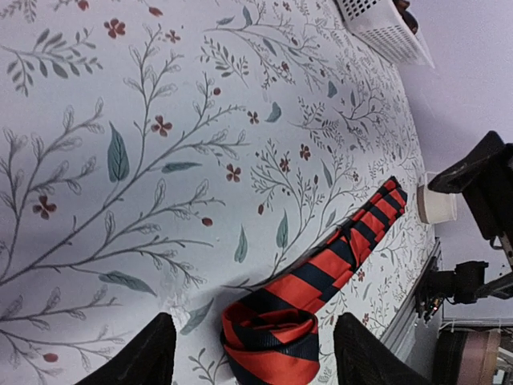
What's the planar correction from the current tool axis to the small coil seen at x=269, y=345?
0.3 in to the right; 2.2 in down
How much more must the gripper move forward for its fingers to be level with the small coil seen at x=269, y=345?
1.0 in
